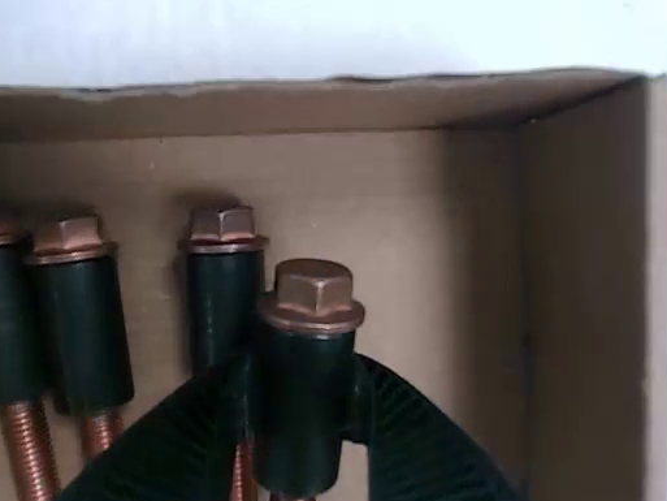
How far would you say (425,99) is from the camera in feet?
0.35

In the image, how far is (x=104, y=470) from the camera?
8.9cm

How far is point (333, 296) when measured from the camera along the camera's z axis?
0.11 meters

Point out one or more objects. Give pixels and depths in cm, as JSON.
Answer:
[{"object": "cardboard box", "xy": [571, 285], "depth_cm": 12.1}]

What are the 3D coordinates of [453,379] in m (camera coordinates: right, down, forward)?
(0.030, 0.032, 0.145)

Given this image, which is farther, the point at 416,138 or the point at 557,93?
the point at 416,138

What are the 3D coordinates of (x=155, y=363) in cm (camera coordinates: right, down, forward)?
(-4.4, 2.8, 14.2)

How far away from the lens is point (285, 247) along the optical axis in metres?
0.14

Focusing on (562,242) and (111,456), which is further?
(562,242)

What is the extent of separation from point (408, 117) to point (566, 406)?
0.230ft

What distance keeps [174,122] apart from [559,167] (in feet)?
0.26

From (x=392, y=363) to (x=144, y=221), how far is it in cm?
6.9

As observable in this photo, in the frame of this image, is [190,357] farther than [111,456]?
Yes

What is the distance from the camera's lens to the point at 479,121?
0.429 ft

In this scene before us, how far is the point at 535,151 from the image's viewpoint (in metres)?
0.13

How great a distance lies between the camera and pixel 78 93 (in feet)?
0.31

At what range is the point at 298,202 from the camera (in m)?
0.14

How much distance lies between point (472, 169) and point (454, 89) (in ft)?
0.14
